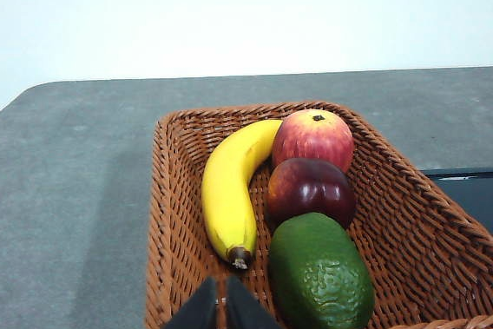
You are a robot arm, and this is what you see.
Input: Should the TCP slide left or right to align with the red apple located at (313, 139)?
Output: right
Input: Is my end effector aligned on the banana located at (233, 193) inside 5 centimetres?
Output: yes
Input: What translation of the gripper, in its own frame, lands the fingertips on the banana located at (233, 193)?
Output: right: 0.3 inches, down: 1.2 inches, forward: 6.6 inches
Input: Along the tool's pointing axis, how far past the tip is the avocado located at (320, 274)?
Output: approx. 3.0 inches
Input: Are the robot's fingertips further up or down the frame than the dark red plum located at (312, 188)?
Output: down
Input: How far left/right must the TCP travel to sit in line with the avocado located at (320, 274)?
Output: right: 2.0 inches
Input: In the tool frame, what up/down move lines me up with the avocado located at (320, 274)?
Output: down: 1.7 inches
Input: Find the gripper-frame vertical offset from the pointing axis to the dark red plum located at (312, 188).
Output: down: 0.9 inches
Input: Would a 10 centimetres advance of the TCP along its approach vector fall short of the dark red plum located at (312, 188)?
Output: yes
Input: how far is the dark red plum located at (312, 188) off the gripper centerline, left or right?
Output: right: 2.4 inches
